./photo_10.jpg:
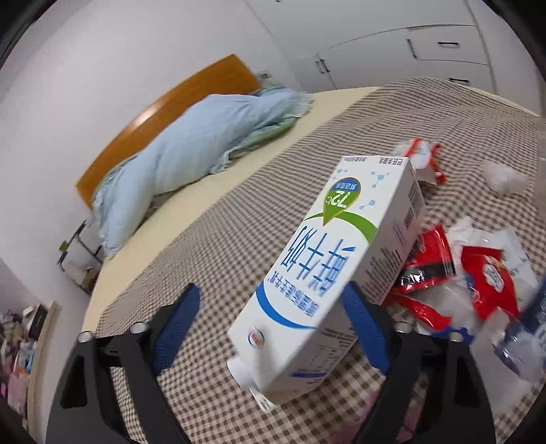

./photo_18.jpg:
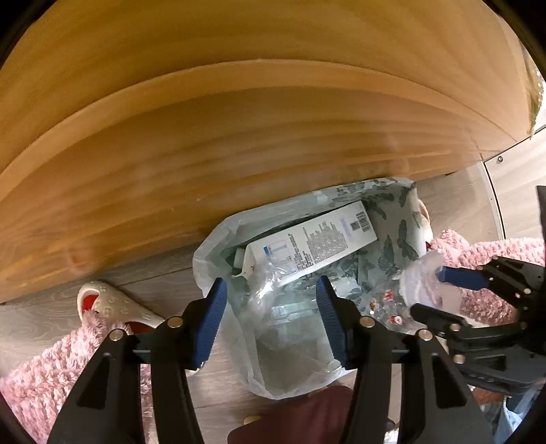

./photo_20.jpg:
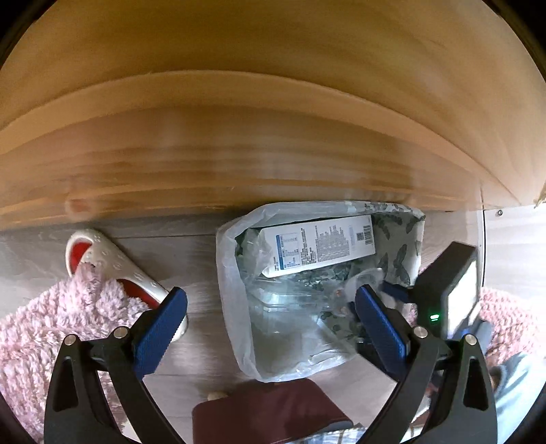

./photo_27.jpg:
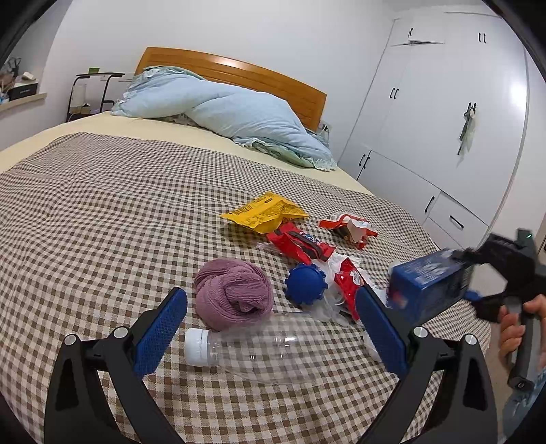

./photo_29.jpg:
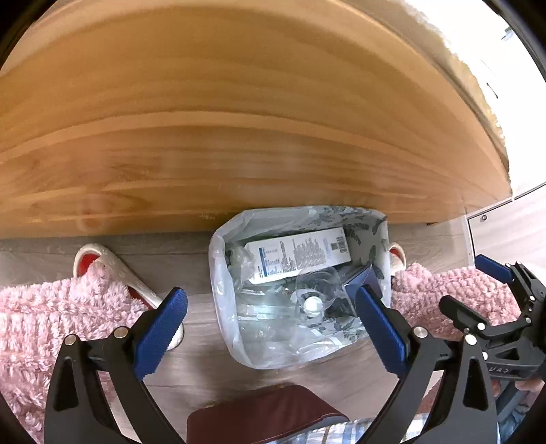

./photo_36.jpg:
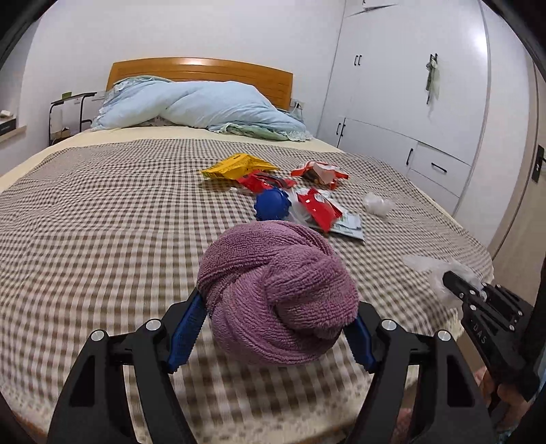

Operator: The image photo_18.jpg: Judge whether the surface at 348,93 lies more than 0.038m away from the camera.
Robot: Yep.
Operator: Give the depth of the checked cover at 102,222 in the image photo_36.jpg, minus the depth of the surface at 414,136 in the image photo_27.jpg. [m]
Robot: -0.998m.
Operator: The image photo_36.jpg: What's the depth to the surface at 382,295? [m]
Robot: About 0.205m.
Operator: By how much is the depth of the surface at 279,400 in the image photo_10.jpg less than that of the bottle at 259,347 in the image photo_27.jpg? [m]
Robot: 0.045m.
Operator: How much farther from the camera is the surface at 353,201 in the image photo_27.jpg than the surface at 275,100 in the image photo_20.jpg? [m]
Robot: 0.734m.
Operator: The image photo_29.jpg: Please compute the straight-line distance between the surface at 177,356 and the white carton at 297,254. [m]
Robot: About 0.308m.
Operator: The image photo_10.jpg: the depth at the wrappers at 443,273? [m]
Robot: About 0.154m.
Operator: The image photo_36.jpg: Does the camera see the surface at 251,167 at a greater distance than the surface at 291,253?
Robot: Yep.
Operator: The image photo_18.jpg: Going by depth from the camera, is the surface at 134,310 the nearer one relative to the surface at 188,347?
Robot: Nope.
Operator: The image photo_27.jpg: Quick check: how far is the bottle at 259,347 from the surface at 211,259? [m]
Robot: About 0.128m.
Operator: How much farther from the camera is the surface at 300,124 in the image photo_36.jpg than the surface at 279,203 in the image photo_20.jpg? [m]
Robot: 0.965m.
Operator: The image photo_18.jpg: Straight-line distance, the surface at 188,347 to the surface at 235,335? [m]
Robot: About 0.118m.
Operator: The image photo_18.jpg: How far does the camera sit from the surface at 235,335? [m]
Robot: About 0.174m.
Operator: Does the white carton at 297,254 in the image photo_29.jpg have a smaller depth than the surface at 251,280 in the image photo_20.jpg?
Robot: Nope.
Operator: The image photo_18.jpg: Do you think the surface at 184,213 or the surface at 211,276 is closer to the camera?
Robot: The surface at 184,213.
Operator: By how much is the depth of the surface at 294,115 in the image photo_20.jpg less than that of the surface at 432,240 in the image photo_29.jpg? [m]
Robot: 0.604m.
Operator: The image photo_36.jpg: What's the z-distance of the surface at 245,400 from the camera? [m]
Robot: About 0.099m.
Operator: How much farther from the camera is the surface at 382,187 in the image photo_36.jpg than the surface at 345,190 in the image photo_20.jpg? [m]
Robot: 0.481m.
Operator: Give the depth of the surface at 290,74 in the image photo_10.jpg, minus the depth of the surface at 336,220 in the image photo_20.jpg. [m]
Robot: 1.304m.
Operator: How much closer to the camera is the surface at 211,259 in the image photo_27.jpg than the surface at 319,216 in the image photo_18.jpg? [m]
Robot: 0.042m.
